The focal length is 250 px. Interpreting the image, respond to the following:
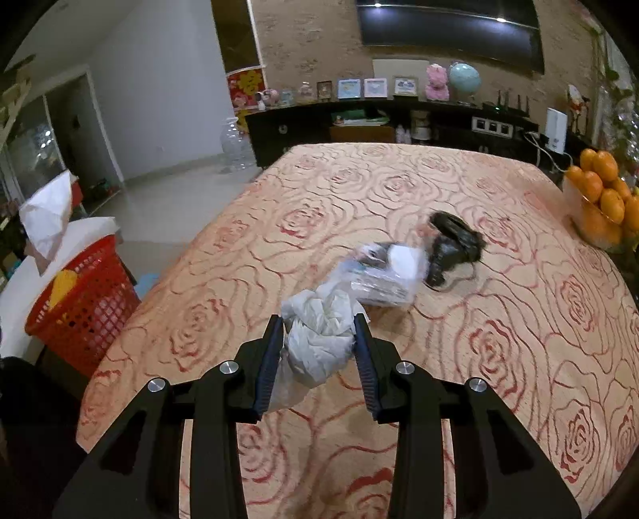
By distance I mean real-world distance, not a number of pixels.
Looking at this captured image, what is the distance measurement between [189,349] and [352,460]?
0.162 meters

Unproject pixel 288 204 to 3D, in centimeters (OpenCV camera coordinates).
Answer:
(-4.3, -8.6, 35.7)

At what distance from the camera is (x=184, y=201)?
1550 millimetres

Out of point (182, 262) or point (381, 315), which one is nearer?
point (381, 315)

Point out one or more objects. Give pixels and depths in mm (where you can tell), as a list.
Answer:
- clear plastic wrapper (383, 276)
- rose-patterned tablecloth (280, 224): 320 mm
- basket (84, 304)
- crumpled greyish-white wad (320, 339): 103 mm
- crumpled black bag (451, 248): 196 mm

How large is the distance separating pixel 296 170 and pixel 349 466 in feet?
1.542

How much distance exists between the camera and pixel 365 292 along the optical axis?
192 millimetres

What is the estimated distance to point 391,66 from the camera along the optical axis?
1.158 m

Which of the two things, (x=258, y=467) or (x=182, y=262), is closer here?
(x=258, y=467)

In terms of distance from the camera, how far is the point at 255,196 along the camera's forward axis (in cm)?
39.9

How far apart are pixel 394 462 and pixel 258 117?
1568 mm

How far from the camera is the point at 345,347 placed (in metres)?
0.102

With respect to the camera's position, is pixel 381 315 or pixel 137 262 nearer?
pixel 381 315

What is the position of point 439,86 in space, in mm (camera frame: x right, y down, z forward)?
(615, -894, 896)

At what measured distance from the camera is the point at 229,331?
20.3 centimetres

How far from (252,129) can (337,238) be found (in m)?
1.375

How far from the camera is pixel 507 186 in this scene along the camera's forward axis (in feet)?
1.094

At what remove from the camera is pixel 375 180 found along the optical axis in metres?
0.385
